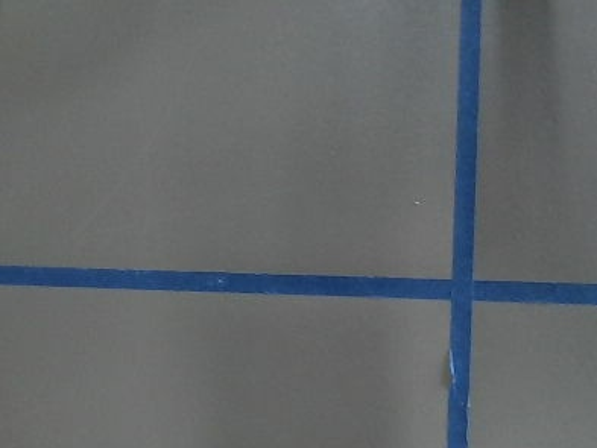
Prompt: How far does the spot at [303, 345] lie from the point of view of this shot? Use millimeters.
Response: 343mm or so.

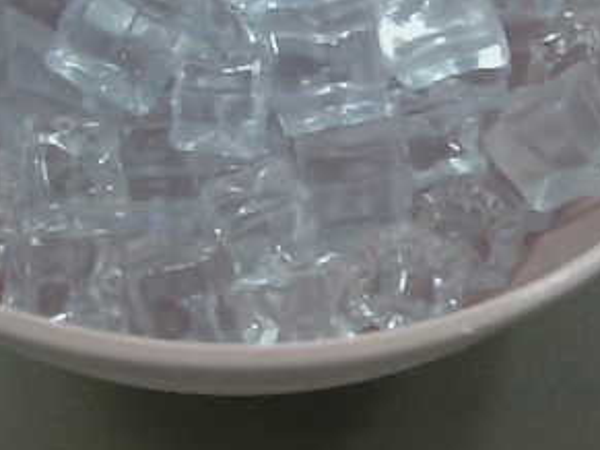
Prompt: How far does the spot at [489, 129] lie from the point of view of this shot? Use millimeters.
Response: 201mm or so.

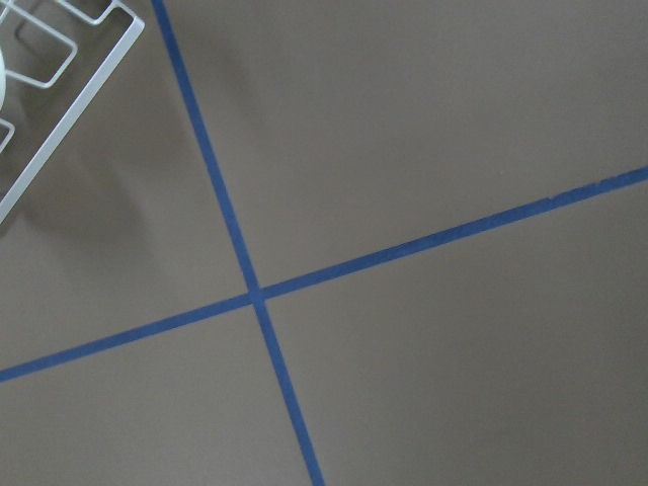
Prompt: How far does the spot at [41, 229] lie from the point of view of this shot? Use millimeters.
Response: 398mm or so.

